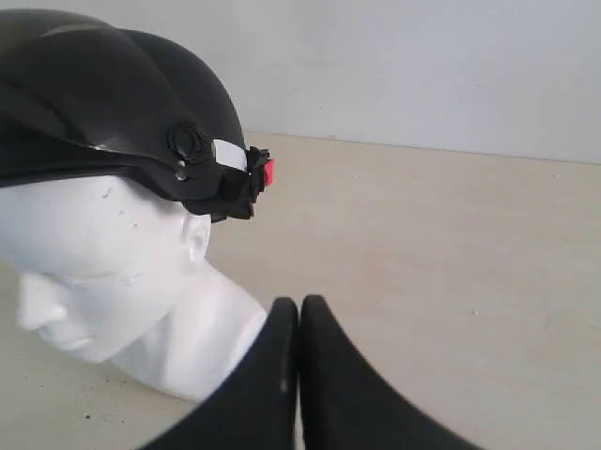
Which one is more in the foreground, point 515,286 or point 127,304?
Point 127,304 is in front.

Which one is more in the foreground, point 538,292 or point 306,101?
Point 538,292 is in front.

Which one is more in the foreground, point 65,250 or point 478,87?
Point 65,250 is in front.

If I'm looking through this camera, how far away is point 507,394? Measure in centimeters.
It's 49.5 centimeters away.

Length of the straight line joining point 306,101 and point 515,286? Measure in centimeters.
~44.5 centimeters

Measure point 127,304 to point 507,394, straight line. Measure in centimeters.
~39.9 centimeters

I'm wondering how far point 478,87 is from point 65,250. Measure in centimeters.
About 60.1 centimeters apart.

